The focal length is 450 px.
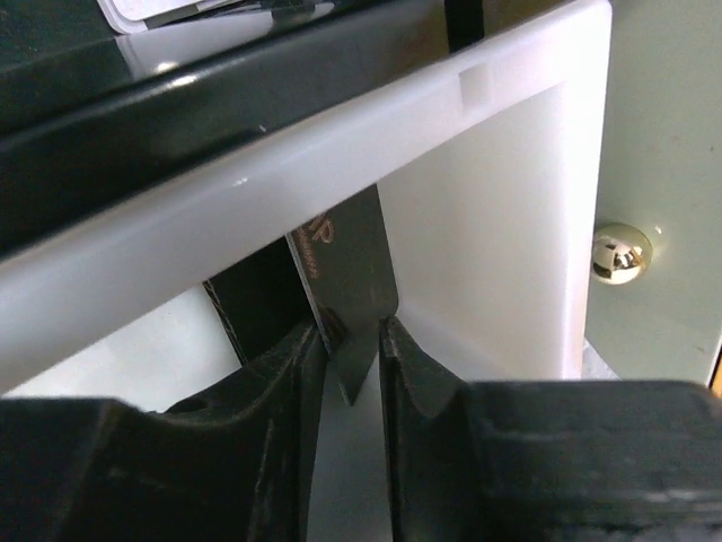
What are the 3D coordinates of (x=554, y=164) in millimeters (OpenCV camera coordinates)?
(37, -21, 88)

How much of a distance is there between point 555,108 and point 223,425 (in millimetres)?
78

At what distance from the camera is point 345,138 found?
0.055 m

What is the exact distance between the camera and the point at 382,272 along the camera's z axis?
0.160 meters

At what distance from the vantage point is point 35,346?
0.044m

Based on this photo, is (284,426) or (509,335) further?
(509,335)

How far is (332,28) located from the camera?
0.051m

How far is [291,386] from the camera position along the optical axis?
0.372ft

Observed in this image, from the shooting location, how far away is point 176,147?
0.045 metres

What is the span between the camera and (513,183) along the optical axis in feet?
0.322

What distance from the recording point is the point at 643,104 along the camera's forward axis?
5.28 inches

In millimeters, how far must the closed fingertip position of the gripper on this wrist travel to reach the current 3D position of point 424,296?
27

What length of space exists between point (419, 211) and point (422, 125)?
74 mm

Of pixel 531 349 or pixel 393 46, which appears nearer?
pixel 393 46

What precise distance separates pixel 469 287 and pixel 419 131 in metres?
0.080

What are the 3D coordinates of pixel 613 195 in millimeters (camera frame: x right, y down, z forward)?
(89, -26, 161)

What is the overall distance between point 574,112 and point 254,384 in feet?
0.264

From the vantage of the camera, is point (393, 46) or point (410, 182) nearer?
point (393, 46)

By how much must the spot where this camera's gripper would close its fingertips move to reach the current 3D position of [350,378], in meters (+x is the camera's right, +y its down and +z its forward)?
(-0.003, 0.021, 0.001)

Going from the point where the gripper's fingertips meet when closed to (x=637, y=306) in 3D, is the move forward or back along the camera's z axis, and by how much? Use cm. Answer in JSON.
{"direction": "forward", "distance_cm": 3.4}

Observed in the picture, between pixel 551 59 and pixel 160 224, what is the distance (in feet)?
0.212

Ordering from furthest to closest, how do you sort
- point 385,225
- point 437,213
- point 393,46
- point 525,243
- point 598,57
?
1. point 385,225
2. point 437,213
3. point 525,243
4. point 598,57
5. point 393,46

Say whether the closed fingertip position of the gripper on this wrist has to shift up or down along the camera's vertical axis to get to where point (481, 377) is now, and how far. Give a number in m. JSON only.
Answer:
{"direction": "down", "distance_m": 0.019}

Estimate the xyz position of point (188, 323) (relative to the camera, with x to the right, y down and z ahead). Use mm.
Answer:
(-56, 17, 136)

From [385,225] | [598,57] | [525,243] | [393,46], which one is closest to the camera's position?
[393,46]

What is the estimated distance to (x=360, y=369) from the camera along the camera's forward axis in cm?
15.7

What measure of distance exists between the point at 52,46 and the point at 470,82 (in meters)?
0.088
